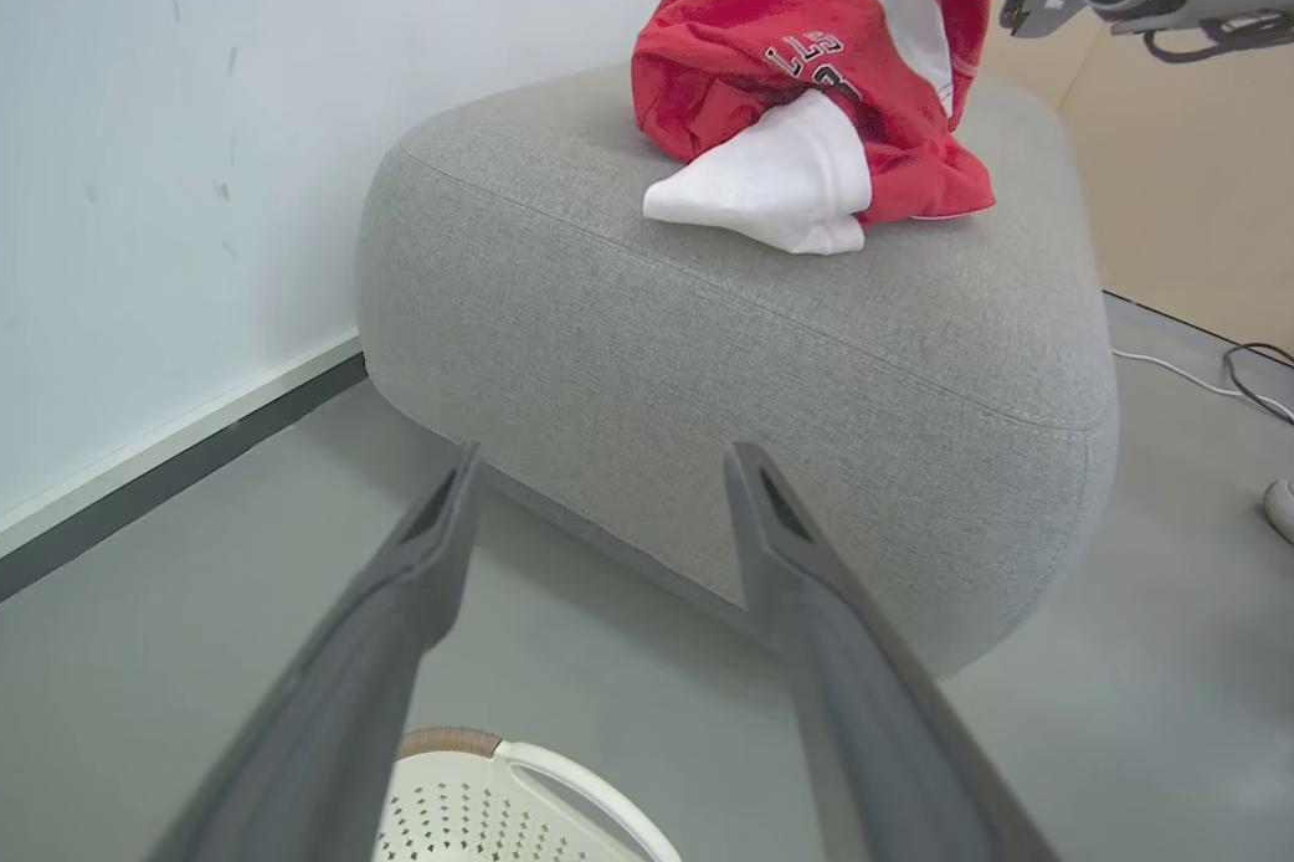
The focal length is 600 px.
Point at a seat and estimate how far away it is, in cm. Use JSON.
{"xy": [749, 378], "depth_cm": 36.2}
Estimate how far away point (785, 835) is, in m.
0.437
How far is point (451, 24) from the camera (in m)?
0.591
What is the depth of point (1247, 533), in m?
0.774
